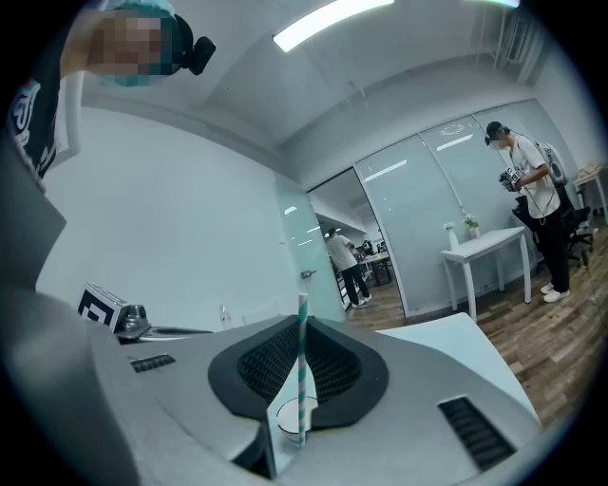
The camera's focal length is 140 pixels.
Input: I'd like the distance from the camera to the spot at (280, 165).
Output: Somewhere near 236.1 cm.
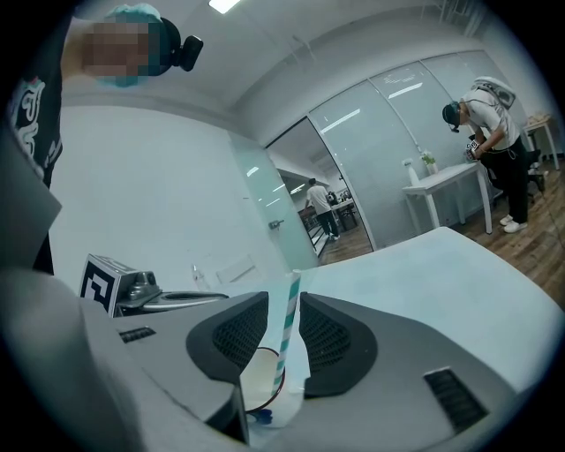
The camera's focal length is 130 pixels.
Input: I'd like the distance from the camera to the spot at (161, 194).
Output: Somewhere near 70.0 cm.
